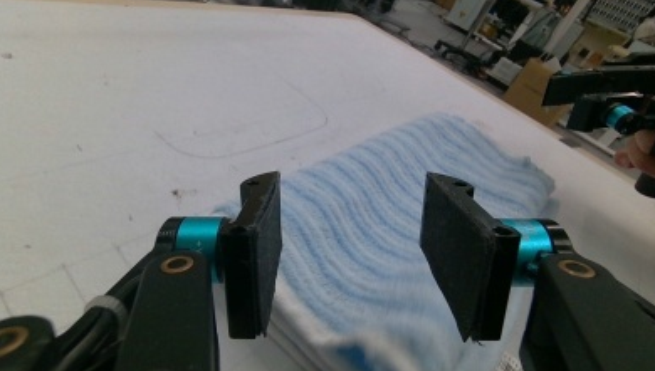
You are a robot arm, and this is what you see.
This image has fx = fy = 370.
closer to camera (pixel <442, 314> vs the folded blue striped towel at pixel <398, 235>):
Pixel <442, 314>
pixel <304, 256> camera range:
0.181m
lens-to-pixel <222, 224> distance:
0.079m
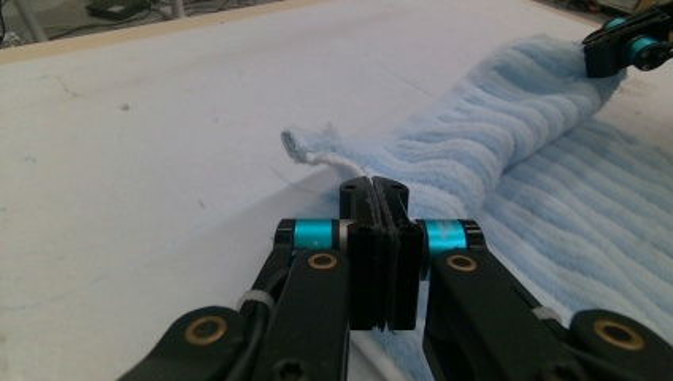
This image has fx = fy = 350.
closer to camera (pixel <389, 254> vs pixel <108, 67>):
Pixel <389, 254>
the towel at pixel <510, 143> camera range:
0.201m
lens-to-pixel <323, 202> distance:
0.179m
